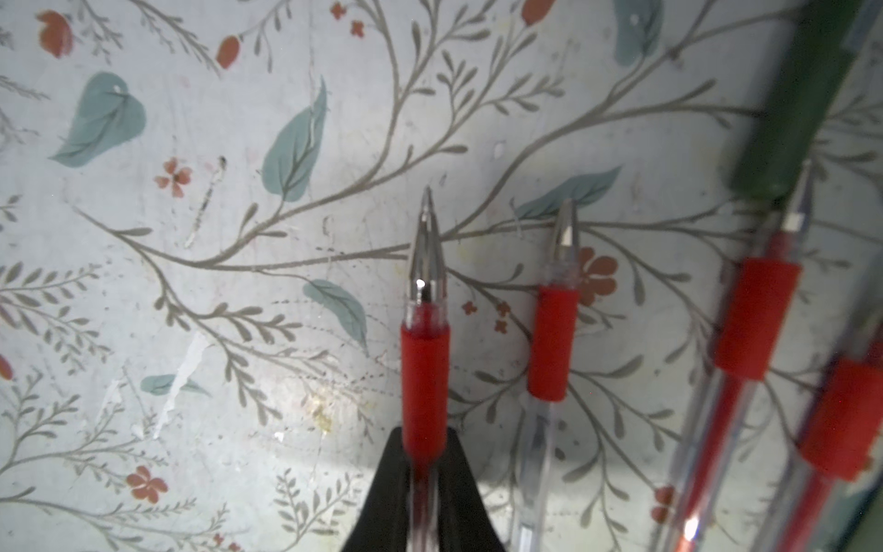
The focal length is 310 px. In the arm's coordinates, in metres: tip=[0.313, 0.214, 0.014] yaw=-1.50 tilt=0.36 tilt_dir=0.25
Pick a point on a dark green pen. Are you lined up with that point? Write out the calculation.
Dark green pen: at (788, 96)
Where the gripper would land: (429, 447)
Offset right in the image ≈ 0.085 m
Offset up in the image ≈ 0.092 m
Image right, in the arm's axes = (cos(yaw), sin(yaw)) = (cos(-1.50), sin(-1.50)) = (0.071, -0.997)
Image up, in the arm's axes = (-sin(yaw), cos(yaw)) = (0.997, 0.071)
Move = offset right × image right + offset up × image up = 0.085 × (0.071, -0.997) + 0.092 × (0.997, 0.071) = (0.098, -0.078) m
Goal = tip + move = (0.313, 0.214) + (0.098, -0.078) = (0.411, 0.136) m
Length of the move = √(0.098² + (-0.078)²) = 0.125 m
Lined up (within 0.02 m)? 0.125 ≥ 0.02, so no
